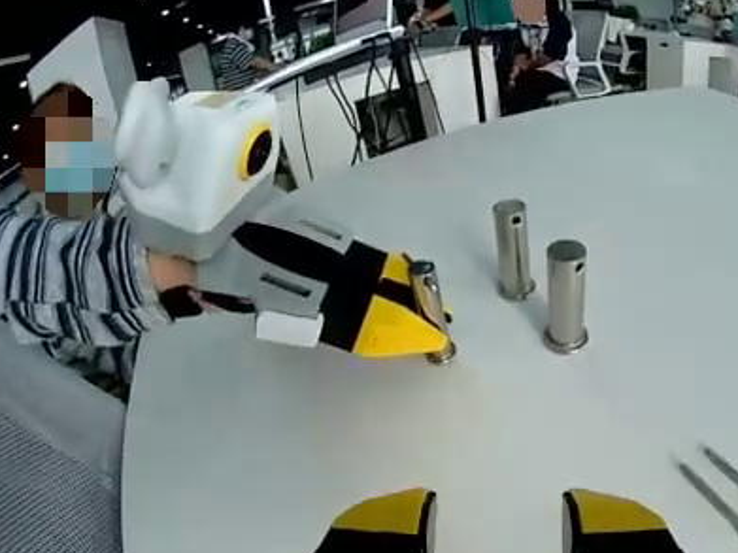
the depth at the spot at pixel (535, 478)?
15.0 cm
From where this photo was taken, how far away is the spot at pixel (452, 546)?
13.9 cm
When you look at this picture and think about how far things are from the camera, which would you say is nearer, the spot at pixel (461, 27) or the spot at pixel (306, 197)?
the spot at pixel (306, 197)
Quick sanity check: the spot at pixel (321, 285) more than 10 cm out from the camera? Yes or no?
yes
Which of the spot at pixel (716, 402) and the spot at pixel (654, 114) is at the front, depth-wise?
the spot at pixel (716, 402)
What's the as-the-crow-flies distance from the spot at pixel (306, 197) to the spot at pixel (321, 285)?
34.2 cm
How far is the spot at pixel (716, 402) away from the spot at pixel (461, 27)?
187.9 cm
